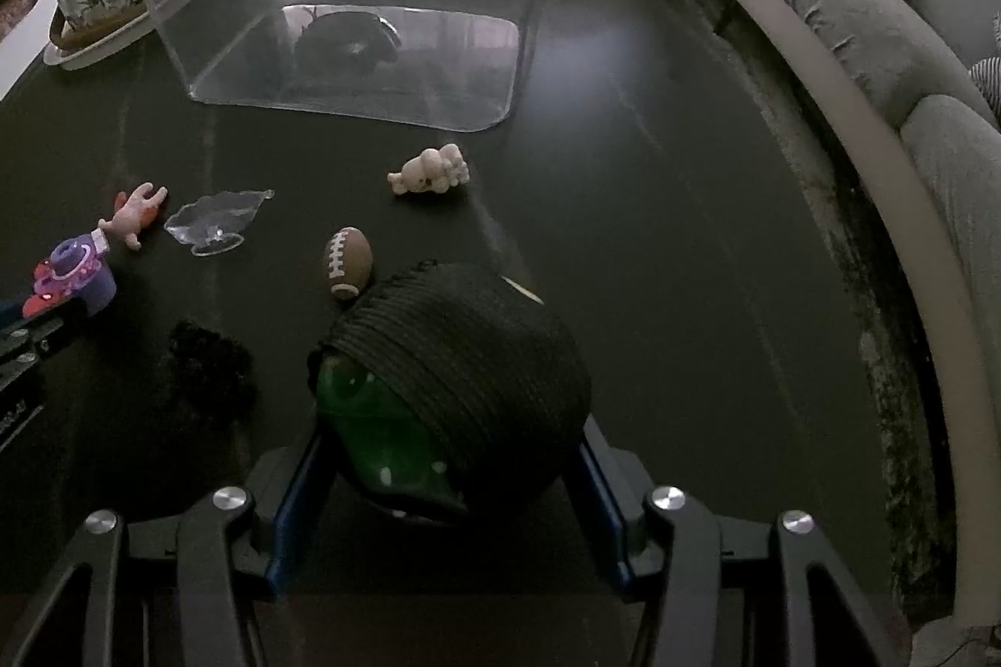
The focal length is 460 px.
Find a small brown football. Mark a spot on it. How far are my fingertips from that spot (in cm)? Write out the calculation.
Where the fingertips would meet: at (454, 412), depth ≈ 12.9 cm
Small brown football: at (347, 254), depth ≈ 17.7 cm
Ahead = object depth - fingertip depth = 17.7 - 12.9 = 4.8 cm
Right of the fingertips ≈ -4.1 cm
Down from the fingertips ≈ -4.9 cm
Straight-line distance = √(ahead² + right² + down²) = √(4.8² + (-4.1)² + (-4.9)²) = 8.0 cm
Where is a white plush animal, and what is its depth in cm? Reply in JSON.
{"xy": [434, 169], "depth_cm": 20.2}
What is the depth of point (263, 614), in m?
0.127
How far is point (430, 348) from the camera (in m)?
0.084
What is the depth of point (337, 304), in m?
0.188
